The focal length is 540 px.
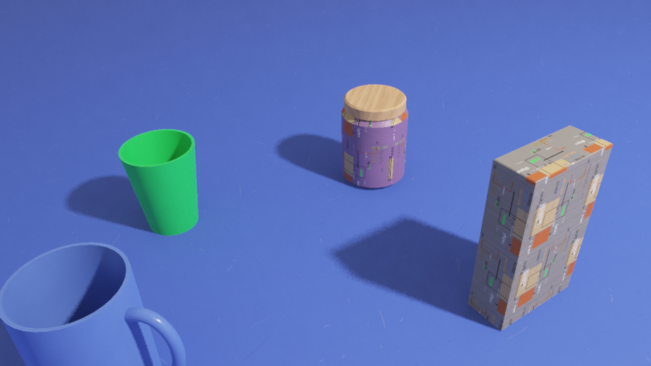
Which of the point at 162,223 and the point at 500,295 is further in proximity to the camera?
the point at 162,223

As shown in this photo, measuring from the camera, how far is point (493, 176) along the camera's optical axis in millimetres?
418

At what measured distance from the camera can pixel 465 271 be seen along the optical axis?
1.764 ft

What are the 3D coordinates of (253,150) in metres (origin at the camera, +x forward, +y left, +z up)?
(0.746, 0.100, 0.045)

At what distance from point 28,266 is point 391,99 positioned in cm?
40.5

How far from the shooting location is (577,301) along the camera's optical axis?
50.2cm

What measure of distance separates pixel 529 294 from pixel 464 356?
0.081 m

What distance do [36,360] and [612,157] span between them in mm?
688

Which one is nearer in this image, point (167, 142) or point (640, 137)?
point (167, 142)

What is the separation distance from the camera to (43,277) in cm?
40.7

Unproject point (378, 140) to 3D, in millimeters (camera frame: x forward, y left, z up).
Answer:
(616, -61, 49)

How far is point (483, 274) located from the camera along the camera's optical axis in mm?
468

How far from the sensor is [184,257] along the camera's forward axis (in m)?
0.566

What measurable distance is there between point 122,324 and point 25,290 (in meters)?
0.084

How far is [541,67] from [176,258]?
0.736 metres

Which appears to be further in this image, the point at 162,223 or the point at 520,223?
the point at 162,223

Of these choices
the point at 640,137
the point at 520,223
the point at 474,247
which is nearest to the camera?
the point at 520,223

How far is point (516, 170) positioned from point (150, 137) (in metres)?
0.391

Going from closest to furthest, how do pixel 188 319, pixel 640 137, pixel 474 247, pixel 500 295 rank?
pixel 500 295 → pixel 188 319 → pixel 474 247 → pixel 640 137

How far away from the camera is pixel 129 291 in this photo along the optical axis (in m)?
0.379

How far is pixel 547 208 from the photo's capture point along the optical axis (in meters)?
0.414

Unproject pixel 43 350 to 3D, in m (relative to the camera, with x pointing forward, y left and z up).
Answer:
(0.350, 0.184, -0.110)

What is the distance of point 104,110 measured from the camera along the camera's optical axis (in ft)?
2.832
